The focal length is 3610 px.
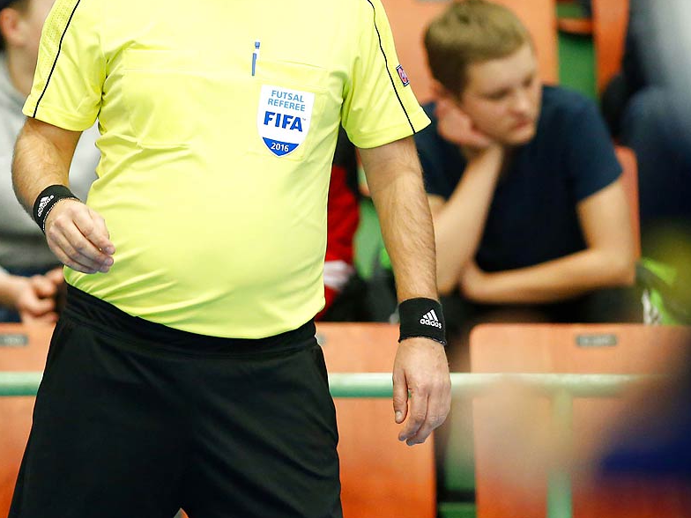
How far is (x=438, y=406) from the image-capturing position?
247 inches

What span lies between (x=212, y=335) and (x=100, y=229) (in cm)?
54

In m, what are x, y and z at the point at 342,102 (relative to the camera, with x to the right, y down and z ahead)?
(-0.01, -0.28, 6.58)

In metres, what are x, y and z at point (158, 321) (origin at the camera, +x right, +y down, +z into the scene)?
(-0.33, 0.11, 6.39)

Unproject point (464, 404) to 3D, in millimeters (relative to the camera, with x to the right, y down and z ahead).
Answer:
(284, 347, 8611)

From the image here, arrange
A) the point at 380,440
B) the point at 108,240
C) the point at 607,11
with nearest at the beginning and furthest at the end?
the point at 108,240 → the point at 380,440 → the point at 607,11

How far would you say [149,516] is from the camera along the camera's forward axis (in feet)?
21.3

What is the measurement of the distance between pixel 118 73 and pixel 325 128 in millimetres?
383

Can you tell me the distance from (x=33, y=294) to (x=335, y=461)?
98.4 inches

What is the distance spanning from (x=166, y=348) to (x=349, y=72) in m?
0.60

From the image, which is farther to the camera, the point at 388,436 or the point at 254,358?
the point at 388,436

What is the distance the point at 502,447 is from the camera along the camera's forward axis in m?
4.36

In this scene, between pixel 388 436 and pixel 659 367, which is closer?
pixel 659 367

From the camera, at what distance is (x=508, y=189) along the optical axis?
30.7ft

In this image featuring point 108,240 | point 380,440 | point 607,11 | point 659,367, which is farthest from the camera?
point 607,11

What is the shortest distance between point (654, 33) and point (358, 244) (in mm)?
6765

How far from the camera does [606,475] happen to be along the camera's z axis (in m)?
4.10

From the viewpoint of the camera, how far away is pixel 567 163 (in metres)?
9.30

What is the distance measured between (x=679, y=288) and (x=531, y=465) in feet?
1.14

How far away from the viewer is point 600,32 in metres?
11.2

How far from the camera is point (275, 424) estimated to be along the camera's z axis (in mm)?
6425

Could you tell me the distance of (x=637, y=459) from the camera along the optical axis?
4.07 m

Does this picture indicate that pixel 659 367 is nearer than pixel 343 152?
Yes
